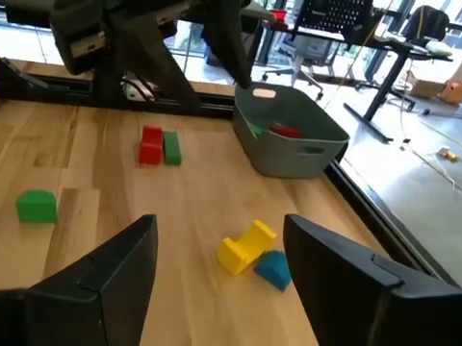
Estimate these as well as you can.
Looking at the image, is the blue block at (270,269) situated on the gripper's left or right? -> My answer: right.
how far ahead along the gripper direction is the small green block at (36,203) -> Approx. 19.0 cm.
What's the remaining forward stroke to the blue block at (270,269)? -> Looks like 17.3 cm.
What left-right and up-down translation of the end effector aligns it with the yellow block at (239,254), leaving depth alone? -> The move is 3.4 cm to the right and 13.1 cm down.
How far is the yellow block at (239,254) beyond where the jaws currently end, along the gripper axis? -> Roughly 17.1 cm.
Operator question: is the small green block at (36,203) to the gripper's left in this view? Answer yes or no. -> Yes.
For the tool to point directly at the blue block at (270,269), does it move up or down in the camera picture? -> Should be down.
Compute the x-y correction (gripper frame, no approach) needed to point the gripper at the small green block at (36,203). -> Aligning the claw with the small green block at (36,203) in the gripper's frame takes 17.2 cm to the left and 8.4 cm down.
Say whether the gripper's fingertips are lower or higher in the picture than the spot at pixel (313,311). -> The gripper's fingertips are higher in the picture.
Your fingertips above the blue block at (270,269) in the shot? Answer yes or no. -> Yes.
